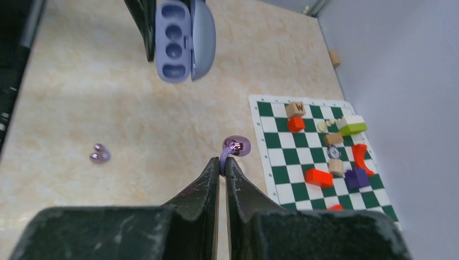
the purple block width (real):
46 mm
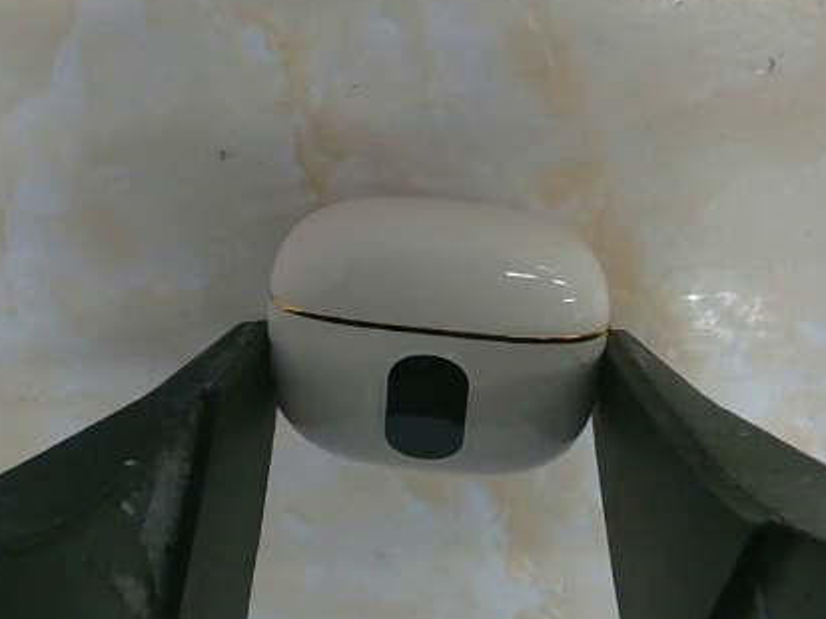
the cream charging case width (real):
50 mm
